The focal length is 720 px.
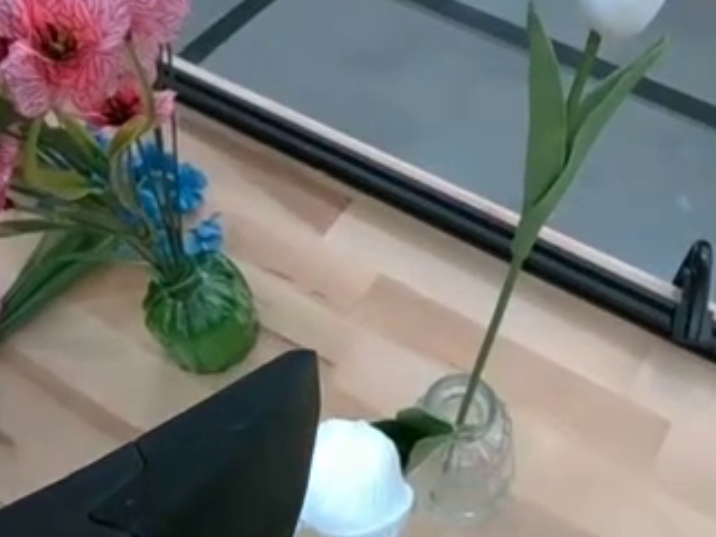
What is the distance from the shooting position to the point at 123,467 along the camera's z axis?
0.239 feet

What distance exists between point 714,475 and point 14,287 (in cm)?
48.1

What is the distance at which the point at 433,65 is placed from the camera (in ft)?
6.030

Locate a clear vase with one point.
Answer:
(457, 453)

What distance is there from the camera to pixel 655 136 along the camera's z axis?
1656 mm

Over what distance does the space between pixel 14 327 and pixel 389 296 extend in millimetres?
257

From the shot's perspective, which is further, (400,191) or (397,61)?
(397,61)

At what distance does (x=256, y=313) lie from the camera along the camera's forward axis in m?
0.501

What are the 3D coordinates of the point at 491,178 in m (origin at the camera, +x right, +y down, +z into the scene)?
(0.307, -0.206, 1.621)

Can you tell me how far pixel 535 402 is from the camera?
45.4 cm

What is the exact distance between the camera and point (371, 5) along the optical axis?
1.984 m

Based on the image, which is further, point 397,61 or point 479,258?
point 397,61

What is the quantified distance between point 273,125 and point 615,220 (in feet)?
3.756

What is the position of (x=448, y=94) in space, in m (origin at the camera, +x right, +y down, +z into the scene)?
(0.230, -0.433, 1.775)

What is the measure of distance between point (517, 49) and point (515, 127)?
0.905 feet

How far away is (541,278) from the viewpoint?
500 millimetres

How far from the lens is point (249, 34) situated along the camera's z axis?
197.1cm
